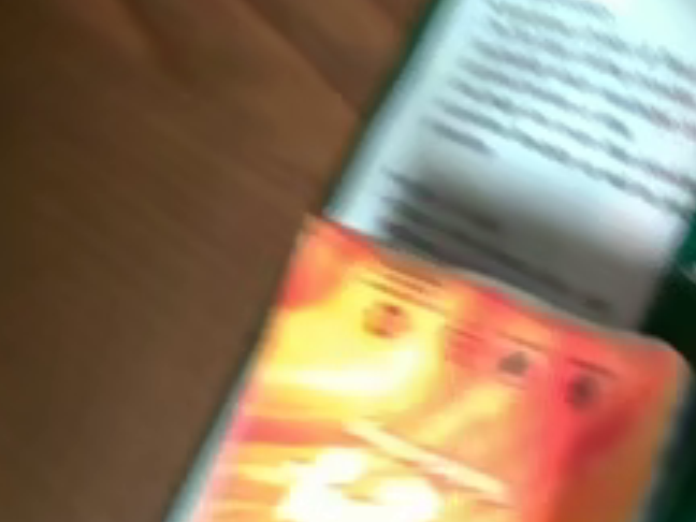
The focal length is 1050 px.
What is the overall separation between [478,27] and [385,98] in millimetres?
19

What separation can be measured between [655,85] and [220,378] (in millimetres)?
84

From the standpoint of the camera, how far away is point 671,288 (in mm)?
142

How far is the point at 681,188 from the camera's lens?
143 millimetres

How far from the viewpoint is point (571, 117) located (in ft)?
0.49

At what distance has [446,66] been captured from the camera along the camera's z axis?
0.534 feet

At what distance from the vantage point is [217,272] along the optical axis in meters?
0.18

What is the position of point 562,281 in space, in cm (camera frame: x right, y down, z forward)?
(3.1, 0.3, 14.8)

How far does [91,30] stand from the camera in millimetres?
195

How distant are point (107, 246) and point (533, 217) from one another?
78 millimetres

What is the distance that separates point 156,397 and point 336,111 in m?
0.06

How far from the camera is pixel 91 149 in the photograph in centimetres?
19.1

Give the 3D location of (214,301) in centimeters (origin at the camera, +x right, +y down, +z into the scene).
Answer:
(-2.2, 0.7, 17.9)

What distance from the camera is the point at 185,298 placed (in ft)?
0.59

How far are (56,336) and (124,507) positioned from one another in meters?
0.03

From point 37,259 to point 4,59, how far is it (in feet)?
0.13

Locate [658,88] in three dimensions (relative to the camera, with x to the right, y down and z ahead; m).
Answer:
(0.044, -0.025, 0.145)

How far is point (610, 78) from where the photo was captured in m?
0.15
